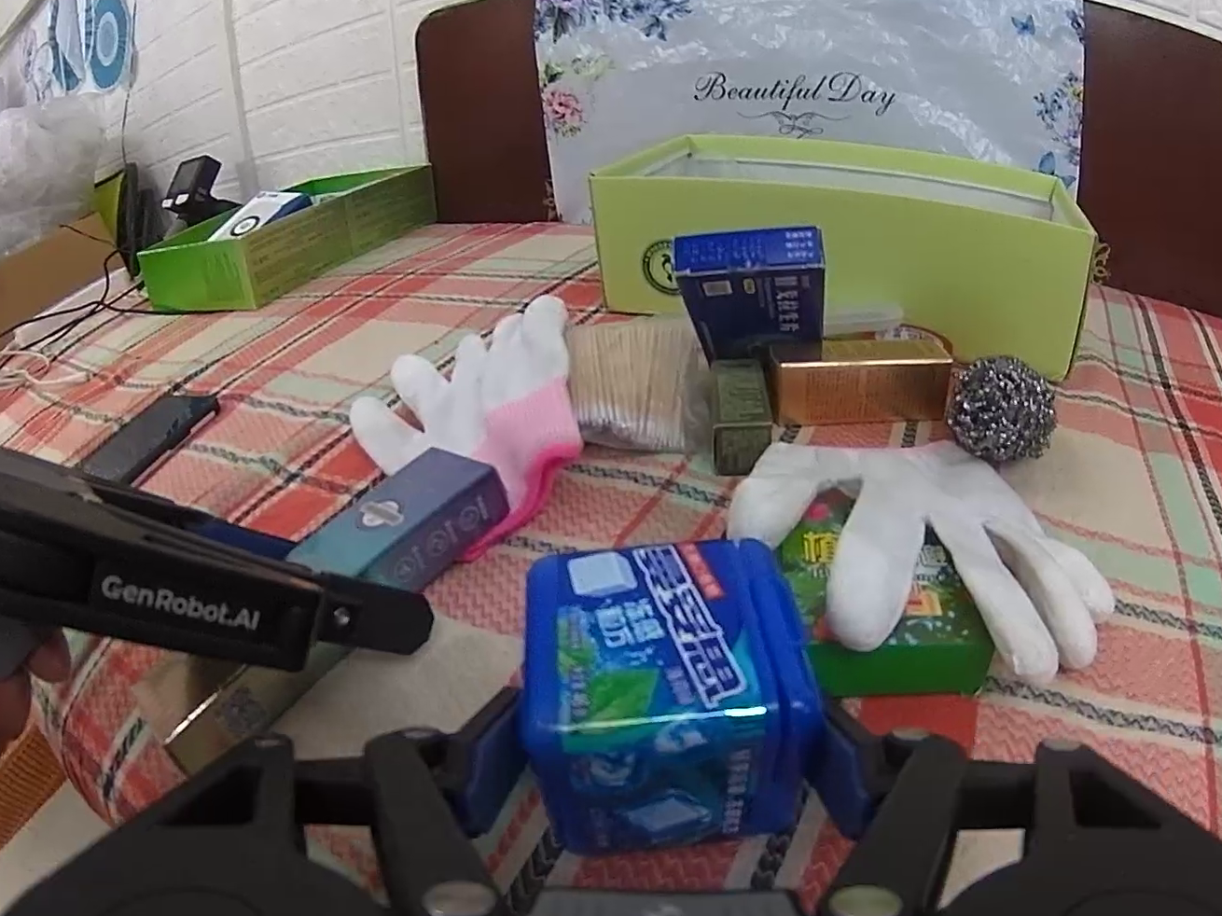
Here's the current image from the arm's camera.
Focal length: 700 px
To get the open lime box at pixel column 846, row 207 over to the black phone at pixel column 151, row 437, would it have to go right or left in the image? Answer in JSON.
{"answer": "left"}
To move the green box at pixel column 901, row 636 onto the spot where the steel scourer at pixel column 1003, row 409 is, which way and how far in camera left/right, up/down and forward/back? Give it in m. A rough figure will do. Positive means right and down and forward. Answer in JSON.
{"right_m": 0.07, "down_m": -0.07, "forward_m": 0.06}
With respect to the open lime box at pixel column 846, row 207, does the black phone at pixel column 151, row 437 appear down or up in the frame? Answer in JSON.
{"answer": "down"}
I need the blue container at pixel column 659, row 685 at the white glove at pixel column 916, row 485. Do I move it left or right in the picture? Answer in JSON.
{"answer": "right"}
